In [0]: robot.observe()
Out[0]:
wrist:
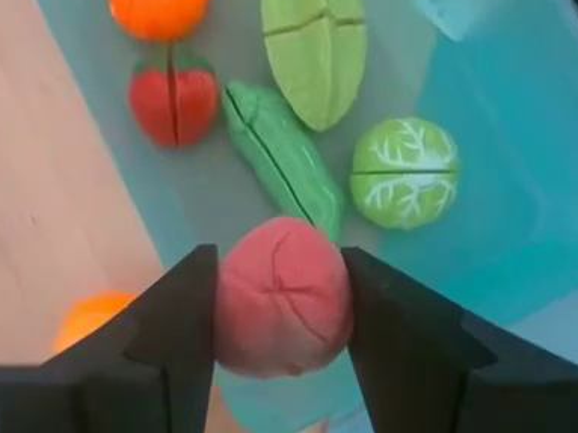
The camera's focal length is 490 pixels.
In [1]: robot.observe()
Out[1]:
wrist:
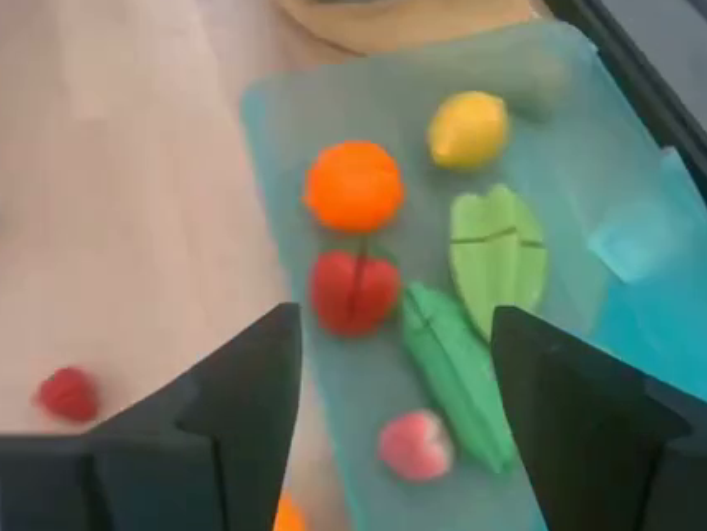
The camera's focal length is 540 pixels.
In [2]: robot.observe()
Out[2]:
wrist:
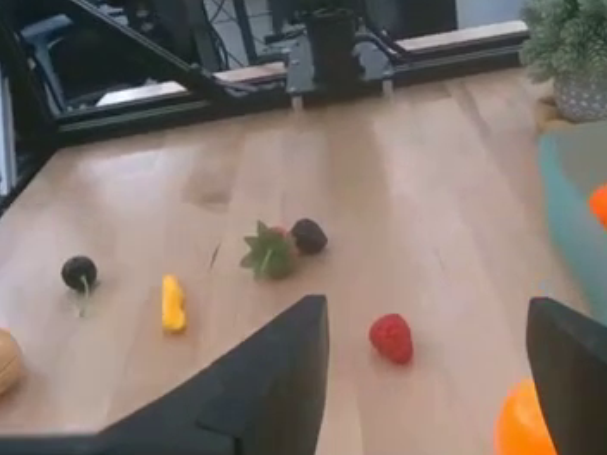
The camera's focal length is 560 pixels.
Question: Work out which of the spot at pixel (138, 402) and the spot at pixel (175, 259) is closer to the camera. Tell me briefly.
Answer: The nearer one is the spot at pixel (138, 402).

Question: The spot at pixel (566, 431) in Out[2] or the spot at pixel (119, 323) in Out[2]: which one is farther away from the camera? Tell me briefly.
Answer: The more distant is the spot at pixel (119, 323) in Out[2].

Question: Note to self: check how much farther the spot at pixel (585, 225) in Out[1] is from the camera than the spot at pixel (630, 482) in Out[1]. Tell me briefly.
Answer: Approximately 9.8 inches.

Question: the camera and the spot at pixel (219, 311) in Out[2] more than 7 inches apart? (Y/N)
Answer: Y

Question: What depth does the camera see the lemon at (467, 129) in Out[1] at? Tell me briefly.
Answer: It's roughly 11.4 inches from the lens.

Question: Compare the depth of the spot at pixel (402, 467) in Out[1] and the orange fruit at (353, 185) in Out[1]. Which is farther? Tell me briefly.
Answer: The orange fruit at (353, 185) in Out[1] is the farther one.

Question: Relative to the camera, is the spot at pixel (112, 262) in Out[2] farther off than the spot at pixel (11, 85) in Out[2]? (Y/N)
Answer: N

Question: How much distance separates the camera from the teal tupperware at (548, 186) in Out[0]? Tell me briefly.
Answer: 10.5 inches or so.

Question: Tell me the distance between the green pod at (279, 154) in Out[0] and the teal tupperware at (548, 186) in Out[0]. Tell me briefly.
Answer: About 5.6 inches apart.

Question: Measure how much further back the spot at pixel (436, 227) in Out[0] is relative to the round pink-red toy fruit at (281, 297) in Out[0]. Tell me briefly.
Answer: Looks like 6.9 inches.

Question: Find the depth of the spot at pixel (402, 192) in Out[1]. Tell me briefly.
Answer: Around 12.3 inches.

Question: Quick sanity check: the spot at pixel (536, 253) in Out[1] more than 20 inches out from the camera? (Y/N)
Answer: N

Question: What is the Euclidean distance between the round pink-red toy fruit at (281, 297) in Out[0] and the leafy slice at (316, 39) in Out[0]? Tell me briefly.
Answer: Estimated: 6.4 inches.

